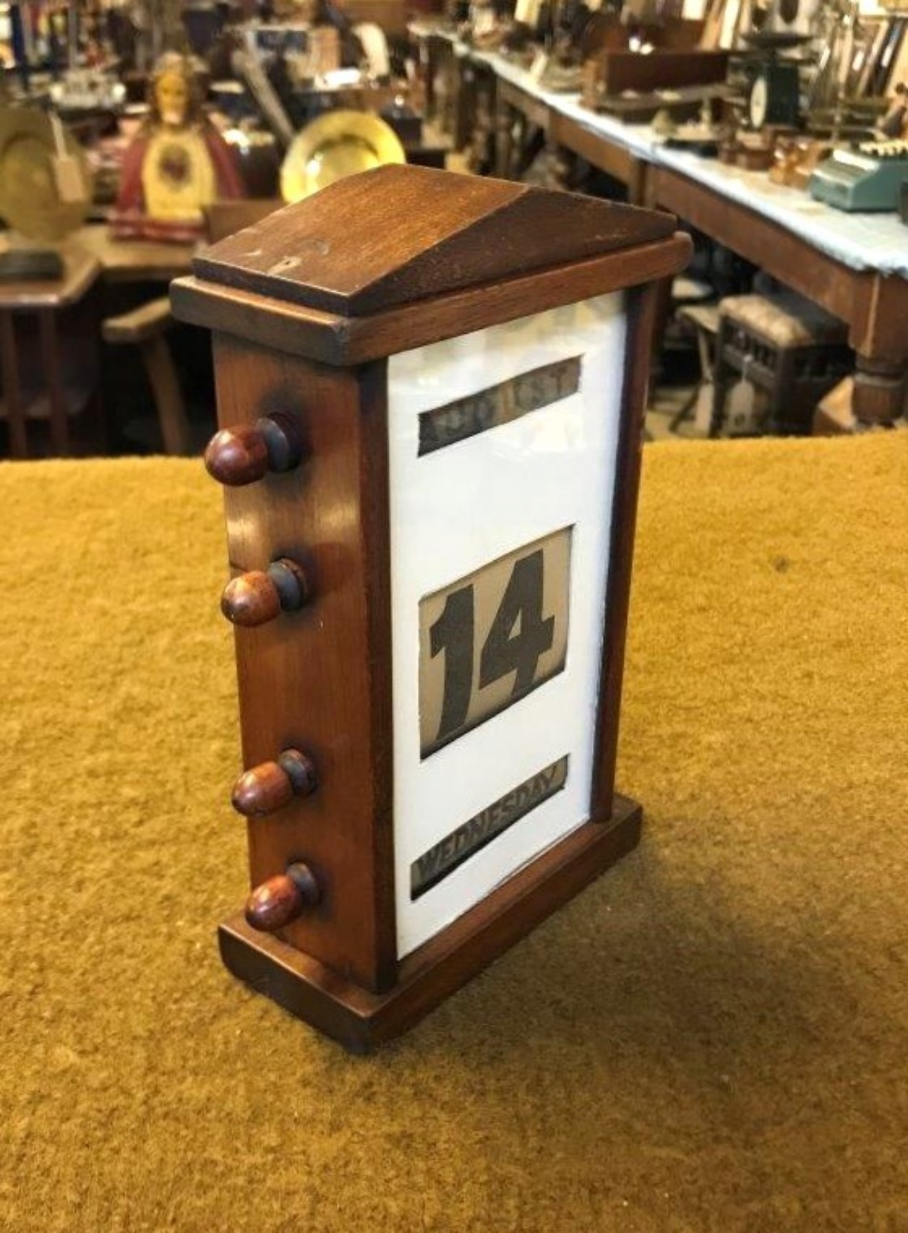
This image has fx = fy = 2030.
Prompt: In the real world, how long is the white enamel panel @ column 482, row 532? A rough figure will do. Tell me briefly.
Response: It measures roughly 19 cm.

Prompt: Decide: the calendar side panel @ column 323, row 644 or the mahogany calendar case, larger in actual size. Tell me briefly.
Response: Larger one: the mahogany calendar case.

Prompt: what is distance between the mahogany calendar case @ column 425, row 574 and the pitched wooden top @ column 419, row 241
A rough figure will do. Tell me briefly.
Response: It comes to 10 cm.

